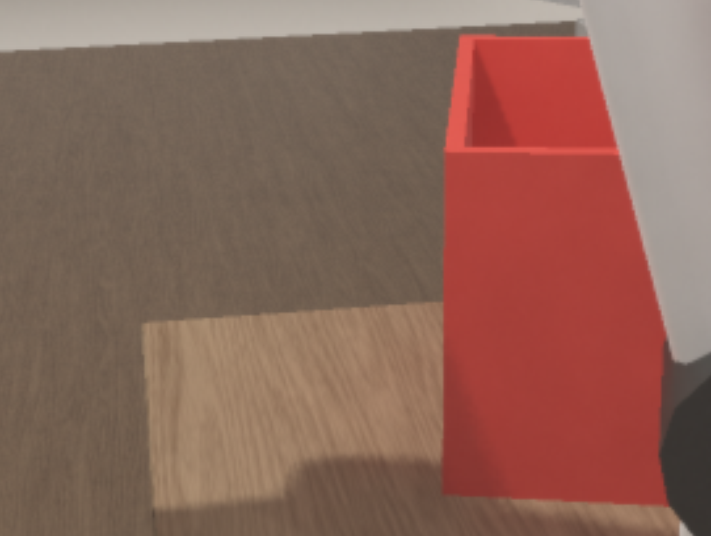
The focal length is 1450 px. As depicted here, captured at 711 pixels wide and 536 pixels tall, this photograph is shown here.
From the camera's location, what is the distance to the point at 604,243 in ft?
2.73

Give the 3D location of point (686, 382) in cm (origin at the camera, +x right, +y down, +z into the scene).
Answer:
(12.7, 4.4, 57.2)

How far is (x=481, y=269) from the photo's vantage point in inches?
33.29

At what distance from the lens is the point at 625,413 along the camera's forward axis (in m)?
0.87

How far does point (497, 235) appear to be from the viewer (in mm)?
837

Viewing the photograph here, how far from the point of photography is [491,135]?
1114 mm

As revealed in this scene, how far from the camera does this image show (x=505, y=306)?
33.56 inches

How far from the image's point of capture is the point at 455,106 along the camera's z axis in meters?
0.91

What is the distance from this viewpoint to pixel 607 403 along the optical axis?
869 millimetres

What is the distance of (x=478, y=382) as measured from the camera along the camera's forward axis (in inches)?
34.34
